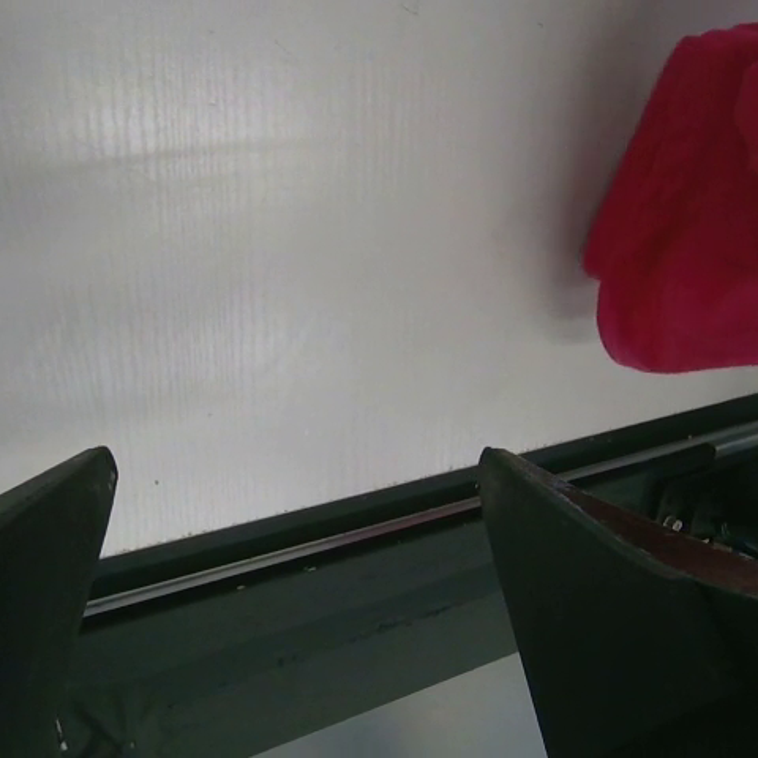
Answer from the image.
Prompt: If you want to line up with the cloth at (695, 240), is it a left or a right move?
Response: right

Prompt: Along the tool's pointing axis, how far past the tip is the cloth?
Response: 14.1cm

